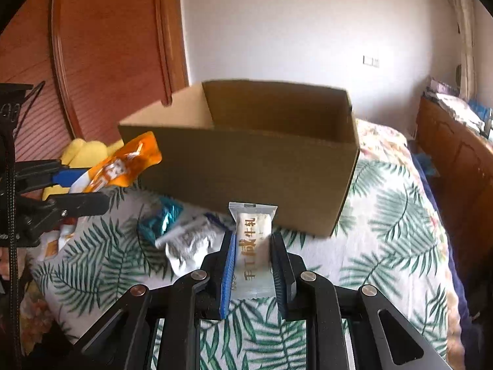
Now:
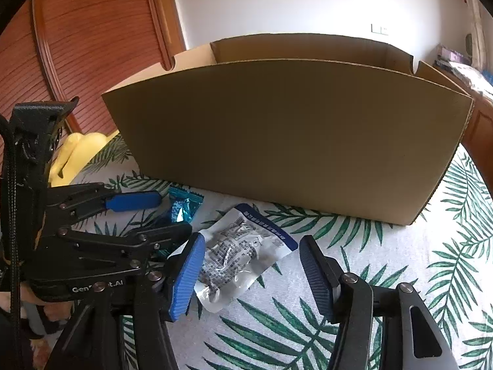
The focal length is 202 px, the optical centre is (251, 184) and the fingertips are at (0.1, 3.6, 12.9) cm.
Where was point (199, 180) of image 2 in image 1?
[181, 193]
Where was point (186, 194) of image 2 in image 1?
[172, 202]
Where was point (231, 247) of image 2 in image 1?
[196, 238]
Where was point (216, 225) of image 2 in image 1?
[189, 224]
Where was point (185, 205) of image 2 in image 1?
[171, 210]
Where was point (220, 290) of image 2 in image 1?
[185, 262]
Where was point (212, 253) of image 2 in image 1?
[184, 240]
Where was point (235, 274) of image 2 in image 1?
[195, 253]
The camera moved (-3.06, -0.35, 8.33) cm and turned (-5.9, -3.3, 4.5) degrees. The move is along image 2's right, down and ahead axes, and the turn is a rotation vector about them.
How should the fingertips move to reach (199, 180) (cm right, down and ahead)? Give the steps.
In image 1: (181, 193)
Lens distortion: small
Corrected for the turn = (181, 193) rotated by (5.9, 3.3, -4.5) degrees = (194, 177)
Shift in x = 194 - 199 = -5 px, too small to triangulate
Estimated depth: about 19.2 cm
Right of the camera: about -5.1 cm
Down from the camera: about -0.4 cm
From the fingertips = (right, down, depth) - fingertips = (-5.1, -0.4, 19.2) - (0.1, 3.6, 12.9) = (-5.2, -4.0, 6.3) cm
If I closed now, would that point be between the fingertips? no
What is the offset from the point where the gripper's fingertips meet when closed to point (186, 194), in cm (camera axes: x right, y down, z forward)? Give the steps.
In image 1: (172, 202)
Lens distortion: small
Corrected for the turn = (172, 202) rotated by (5.9, 3.3, -4.5) degrees = (186, 187)
Shift in y = 187 - 194 = -7 px, too small to triangulate
Estimated depth: about 17.6 cm
Right of the camera: about -5.9 cm
Down from the camera: about 0.9 cm
From the fingertips = (right, down, depth) - fingertips = (-5.9, 0.9, 17.6) - (0.1, 3.6, 12.9) = (-6.0, -2.7, 4.7) cm
If I closed now, would that point be between the fingertips? no
